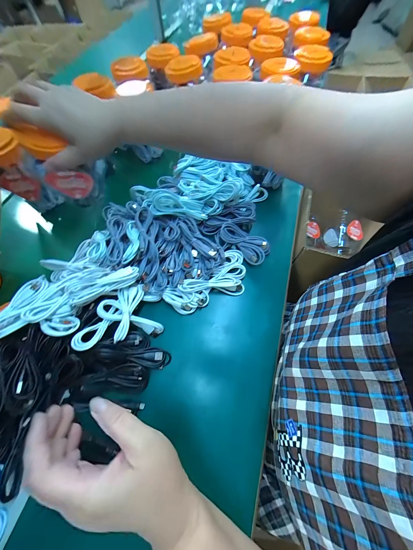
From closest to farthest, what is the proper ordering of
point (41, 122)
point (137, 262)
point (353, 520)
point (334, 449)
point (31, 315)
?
point (353, 520) → point (334, 449) → point (41, 122) → point (31, 315) → point (137, 262)

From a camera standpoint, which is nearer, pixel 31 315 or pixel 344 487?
pixel 344 487

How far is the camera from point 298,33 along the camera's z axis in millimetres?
599

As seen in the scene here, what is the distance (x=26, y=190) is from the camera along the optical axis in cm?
44.4

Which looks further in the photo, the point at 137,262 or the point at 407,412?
the point at 137,262

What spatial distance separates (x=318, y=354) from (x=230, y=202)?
352 millimetres

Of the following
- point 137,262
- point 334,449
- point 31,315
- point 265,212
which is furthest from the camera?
point 265,212

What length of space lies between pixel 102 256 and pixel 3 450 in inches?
12.34

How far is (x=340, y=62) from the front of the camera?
175.9cm

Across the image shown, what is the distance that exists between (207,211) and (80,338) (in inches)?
13.31

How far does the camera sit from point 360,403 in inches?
6.81

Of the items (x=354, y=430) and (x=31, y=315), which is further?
(x=31, y=315)

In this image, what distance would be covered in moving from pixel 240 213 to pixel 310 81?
47.8cm

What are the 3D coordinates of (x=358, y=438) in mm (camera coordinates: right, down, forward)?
(119, 128, 158)

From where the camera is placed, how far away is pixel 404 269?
176mm

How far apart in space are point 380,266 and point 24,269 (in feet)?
2.28

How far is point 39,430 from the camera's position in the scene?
0.16 m

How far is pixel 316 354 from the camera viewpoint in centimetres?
20.3

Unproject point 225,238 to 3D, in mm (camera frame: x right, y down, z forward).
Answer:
(40, -76, 423)

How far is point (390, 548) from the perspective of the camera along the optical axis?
0.12 metres

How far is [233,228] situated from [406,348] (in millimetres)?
332

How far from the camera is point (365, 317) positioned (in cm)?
17.4

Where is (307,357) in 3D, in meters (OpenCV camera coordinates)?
(0.105, 0.086, 0.210)
